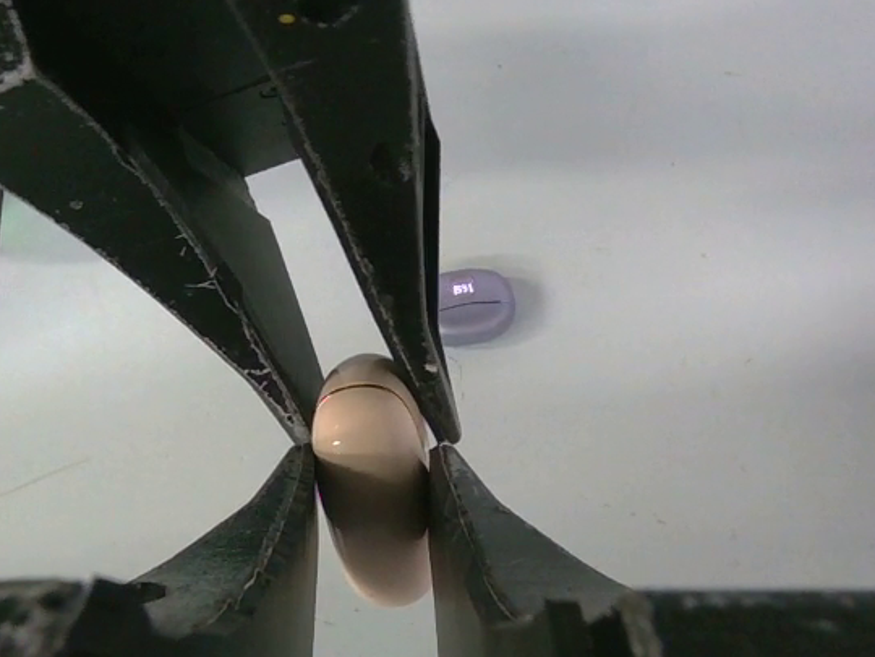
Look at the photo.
Find: distance between gripper tips and the earbud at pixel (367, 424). [inches] Number only.
=> 0.6
